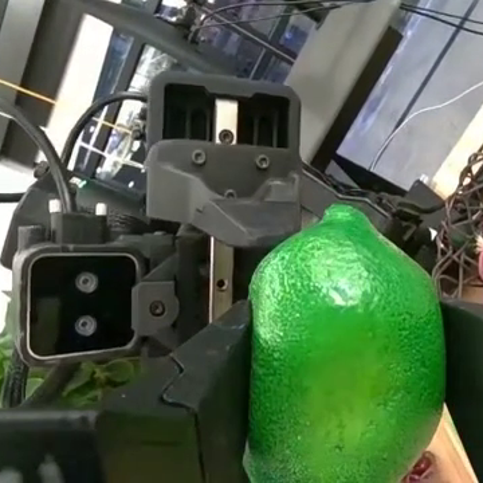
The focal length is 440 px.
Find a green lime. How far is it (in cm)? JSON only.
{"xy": [346, 356], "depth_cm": 8.6}
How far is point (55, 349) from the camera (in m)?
0.165
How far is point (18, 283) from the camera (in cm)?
16.0
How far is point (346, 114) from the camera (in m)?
0.836
